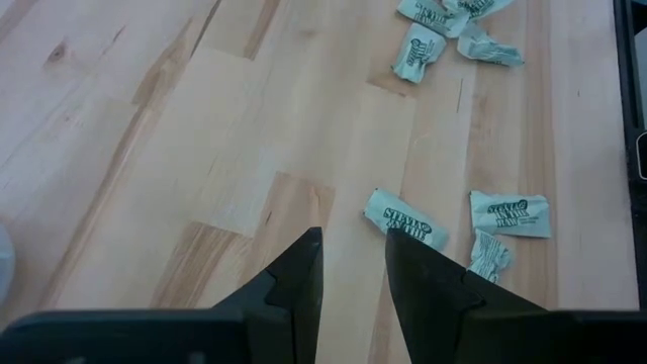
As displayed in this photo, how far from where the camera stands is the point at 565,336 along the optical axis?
0.120ft

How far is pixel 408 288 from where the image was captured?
0.084 meters

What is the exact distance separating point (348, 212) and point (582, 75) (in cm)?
26.1

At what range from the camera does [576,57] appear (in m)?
0.302

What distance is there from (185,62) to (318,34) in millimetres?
106

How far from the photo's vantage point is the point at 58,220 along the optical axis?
0.192 m

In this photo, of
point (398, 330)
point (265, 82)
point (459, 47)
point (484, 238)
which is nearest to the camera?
point (398, 330)

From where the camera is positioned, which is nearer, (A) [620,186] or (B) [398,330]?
(B) [398,330]

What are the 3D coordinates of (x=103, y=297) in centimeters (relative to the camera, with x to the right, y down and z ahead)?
(-12.5, 6.4, 18.2)

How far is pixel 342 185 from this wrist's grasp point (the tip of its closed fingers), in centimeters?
11.8

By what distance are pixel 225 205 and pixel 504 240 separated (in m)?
0.193

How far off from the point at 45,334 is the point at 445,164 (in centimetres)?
24.2

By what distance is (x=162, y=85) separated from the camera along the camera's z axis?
23.1 cm

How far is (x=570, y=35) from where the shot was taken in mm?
310

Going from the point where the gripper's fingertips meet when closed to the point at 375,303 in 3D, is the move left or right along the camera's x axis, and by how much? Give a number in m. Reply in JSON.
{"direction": "right", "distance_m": 0.021}

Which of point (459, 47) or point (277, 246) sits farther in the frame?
point (459, 47)

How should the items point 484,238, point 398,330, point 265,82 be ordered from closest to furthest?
point 398,330 → point 484,238 → point 265,82

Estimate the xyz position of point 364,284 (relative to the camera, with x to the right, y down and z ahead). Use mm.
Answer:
(24, 63, 207)

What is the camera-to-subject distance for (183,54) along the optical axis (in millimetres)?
242

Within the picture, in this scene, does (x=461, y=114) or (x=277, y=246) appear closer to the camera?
(x=277, y=246)

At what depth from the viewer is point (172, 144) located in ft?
0.714

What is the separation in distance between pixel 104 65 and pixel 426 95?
0.239 m

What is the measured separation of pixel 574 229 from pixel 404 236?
0.218 meters

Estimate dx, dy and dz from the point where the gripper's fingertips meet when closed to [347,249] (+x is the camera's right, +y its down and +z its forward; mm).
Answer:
(3, 23, 103)

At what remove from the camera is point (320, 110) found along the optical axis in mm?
243

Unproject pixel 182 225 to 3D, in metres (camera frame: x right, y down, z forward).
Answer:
(-0.089, 0.025, 0.202)

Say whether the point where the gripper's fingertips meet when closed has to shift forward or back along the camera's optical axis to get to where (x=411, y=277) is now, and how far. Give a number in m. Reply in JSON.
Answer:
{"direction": "back", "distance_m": 0.028}
